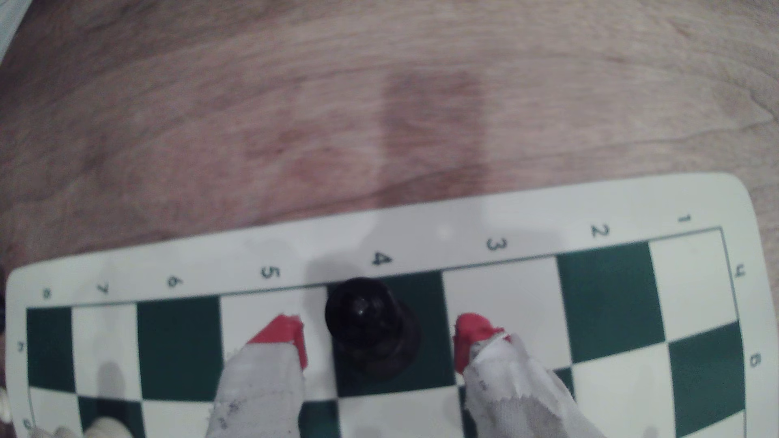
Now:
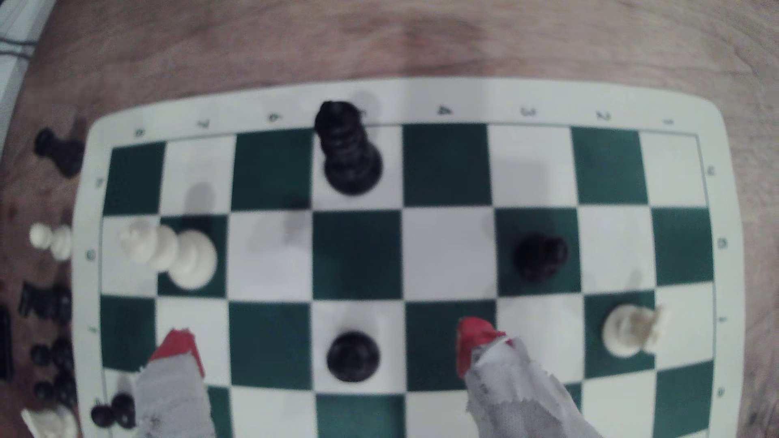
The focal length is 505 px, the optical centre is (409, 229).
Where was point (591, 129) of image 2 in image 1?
[585, 253]
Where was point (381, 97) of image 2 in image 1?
[296, 248]
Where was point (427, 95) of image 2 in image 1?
[358, 238]
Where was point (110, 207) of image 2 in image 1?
[33, 376]
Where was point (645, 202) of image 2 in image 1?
[662, 338]
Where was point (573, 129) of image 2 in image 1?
[561, 258]
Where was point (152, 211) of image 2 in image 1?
[70, 387]
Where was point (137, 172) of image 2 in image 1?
[50, 340]
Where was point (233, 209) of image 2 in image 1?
[144, 396]
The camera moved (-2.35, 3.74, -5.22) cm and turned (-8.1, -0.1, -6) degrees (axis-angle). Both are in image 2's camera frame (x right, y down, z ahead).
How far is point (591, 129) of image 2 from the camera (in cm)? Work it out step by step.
In image 1: (585, 253)
Lens distortion: too large to triangulate
Estimated depth ≈ 21.2 cm
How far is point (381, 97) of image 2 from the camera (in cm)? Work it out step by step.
In image 1: (296, 248)
Lens distortion: small
With the camera's turn undone = (296, 248) rotated by (8.1, 0.1, 6) degrees = (299, 165)
Parallax in x = 299 - 381 = -82 px
Pixels from centre = 299 - 409 = -110 px
Depth = (focal length × move right - pixels from centre × move ahead) / parallax = (505 × (-2.35) - (-110) × (-5.22)) / (-82) = (-1186.75 - 574.2) / (-82) = -1760.95 / (-82) = 21.5 cm
